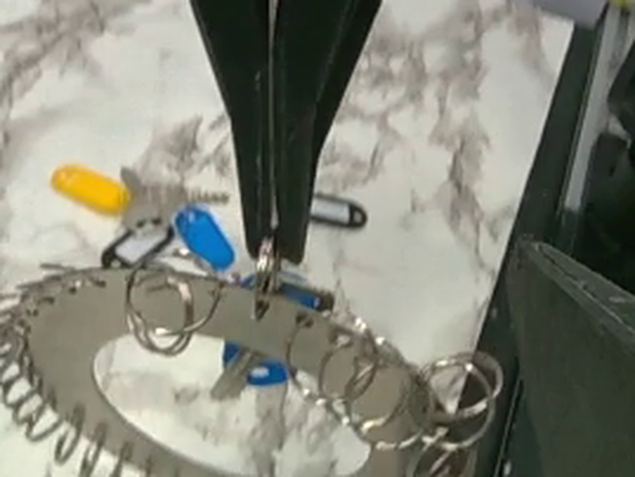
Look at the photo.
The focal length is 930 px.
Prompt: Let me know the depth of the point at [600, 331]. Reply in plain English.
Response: It's roughly 113 mm from the lens.

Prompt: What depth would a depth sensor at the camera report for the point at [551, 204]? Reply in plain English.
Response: About 605 mm.

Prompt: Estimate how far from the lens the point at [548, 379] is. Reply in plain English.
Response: Around 135 mm.

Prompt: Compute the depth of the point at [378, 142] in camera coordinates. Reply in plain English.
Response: The point at [378, 142] sits about 610 mm away.

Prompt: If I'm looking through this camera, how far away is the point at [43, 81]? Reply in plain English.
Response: Roughly 577 mm.

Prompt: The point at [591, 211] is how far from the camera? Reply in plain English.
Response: The point at [591, 211] sits about 598 mm away.

